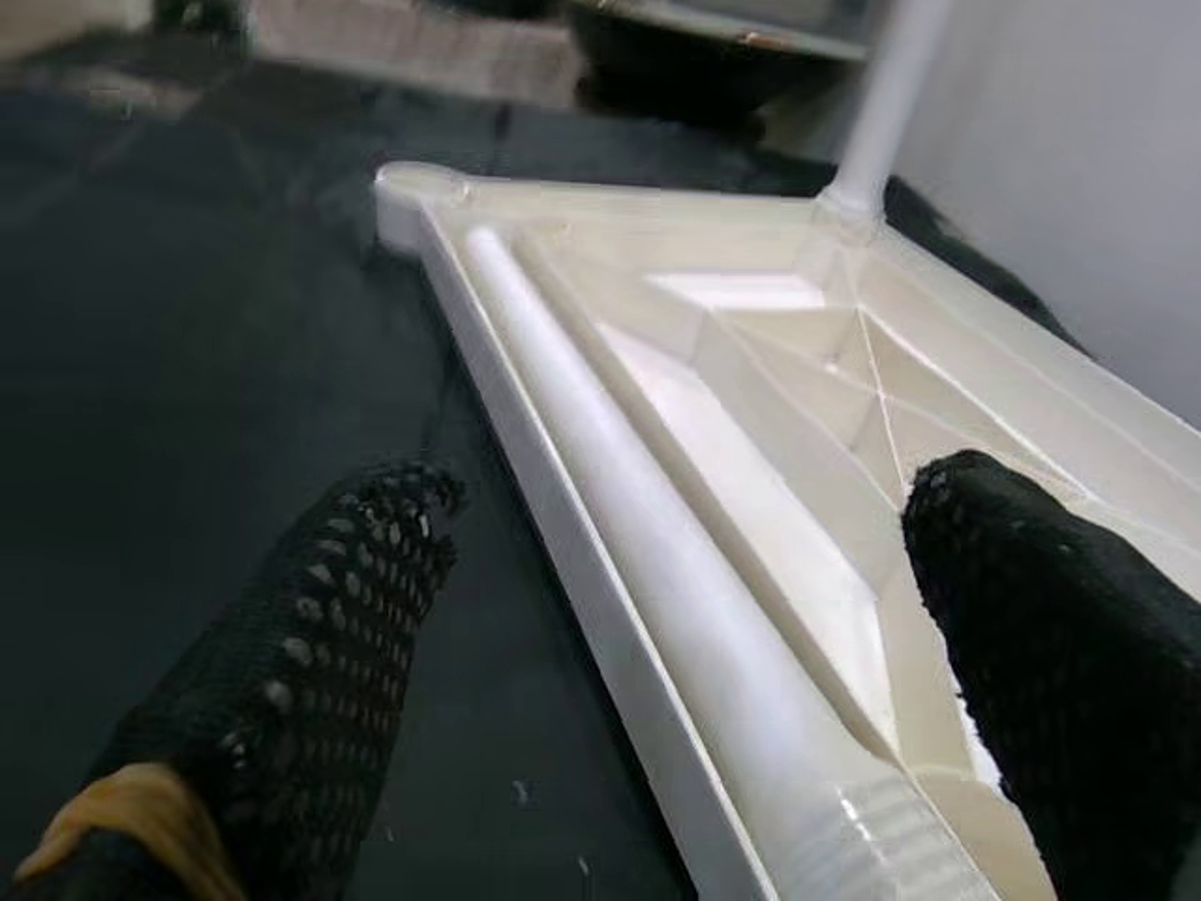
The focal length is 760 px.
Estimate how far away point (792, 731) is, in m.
0.182
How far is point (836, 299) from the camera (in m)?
0.467
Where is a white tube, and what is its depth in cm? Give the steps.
Position in the image: (907, 47)
Edge pixels: (863, 95), (911, 112)
Apparent size = sqrt((911 - 863)^2 + (112 - 95)^2) = 51 px
Real size: about 3.6 cm
Distance from the camera = focal length * real size / apparent size = 760 * 3.6 / 51 = 53.6 cm
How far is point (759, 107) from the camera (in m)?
0.949
